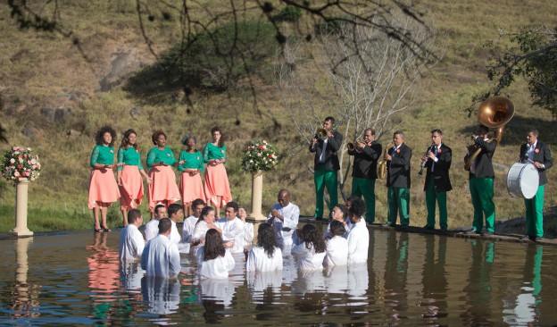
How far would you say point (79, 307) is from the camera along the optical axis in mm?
9898

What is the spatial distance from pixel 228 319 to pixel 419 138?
103 ft

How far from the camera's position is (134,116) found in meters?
43.6

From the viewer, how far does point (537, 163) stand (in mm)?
15391

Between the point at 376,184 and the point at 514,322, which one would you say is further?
the point at 376,184

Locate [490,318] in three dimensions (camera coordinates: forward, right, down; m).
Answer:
(9.44, 2.09, 1.53)

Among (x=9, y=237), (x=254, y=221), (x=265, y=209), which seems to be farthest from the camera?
(x=265, y=209)

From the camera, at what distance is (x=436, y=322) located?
9211 millimetres

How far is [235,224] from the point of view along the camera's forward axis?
14539 mm

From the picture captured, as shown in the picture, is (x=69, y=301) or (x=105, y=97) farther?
(x=105, y=97)

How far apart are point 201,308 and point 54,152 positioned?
3183 cm

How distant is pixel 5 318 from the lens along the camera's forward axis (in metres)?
9.26

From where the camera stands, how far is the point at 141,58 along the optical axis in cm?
4850

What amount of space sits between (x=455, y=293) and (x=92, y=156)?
336 inches

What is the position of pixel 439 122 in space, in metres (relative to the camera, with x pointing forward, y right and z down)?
(42.06, 7.07, -1.78)

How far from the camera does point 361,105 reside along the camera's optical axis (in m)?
36.5

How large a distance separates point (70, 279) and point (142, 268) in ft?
3.00

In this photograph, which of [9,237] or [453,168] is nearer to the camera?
[9,237]

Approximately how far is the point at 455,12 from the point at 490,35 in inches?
93.5

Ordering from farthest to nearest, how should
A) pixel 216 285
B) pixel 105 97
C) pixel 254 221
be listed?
pixel 105 97 > pixel 254 221 > pixel 216 285

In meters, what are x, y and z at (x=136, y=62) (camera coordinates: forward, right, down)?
(48.53, -7.21, -5.09)

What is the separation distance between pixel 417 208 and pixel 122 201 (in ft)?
55.0

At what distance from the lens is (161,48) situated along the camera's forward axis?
4869 centimetres
